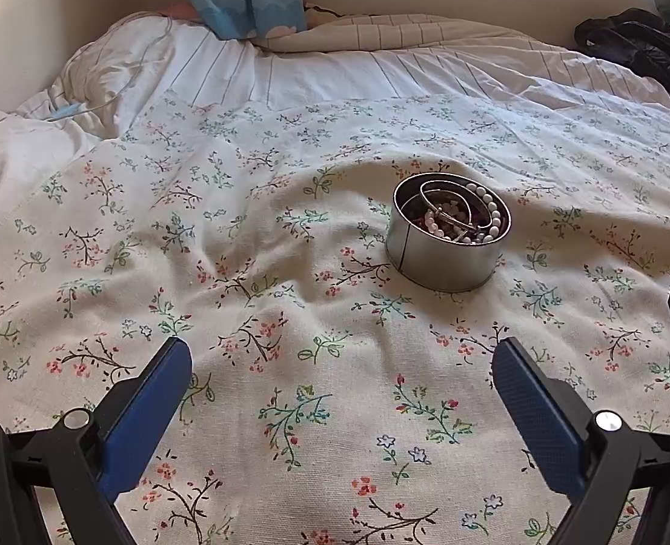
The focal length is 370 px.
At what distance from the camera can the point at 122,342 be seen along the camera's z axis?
22.5 cm

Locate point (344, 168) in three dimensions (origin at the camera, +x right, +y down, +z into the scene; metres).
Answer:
(0.009, -0.103, 0.363)

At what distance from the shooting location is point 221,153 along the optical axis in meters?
0.422

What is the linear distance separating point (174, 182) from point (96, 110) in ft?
1.127

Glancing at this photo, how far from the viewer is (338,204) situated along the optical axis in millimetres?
350

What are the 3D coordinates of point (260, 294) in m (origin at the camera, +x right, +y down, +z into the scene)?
(-0.061, 0.018, 0.300)

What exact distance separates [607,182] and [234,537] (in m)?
0.495

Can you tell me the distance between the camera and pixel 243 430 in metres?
0.199

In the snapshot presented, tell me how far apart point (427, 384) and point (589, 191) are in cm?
29.1

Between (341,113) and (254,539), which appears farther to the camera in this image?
(341,113)

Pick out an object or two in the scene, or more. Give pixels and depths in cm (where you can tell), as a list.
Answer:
- black jacket (664, 60)
- round silver tin (443, 260): 27.0 cm
- white bead bracelet (488, 212)

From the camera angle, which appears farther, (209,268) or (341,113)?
(341,113)

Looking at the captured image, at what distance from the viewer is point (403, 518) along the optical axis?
14.6 centimetres

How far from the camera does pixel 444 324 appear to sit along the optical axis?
25.2 cm

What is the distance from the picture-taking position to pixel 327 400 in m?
0.190

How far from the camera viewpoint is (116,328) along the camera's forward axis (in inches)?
9.17

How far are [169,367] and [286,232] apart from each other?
23.2cm

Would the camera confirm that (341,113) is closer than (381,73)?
Yes
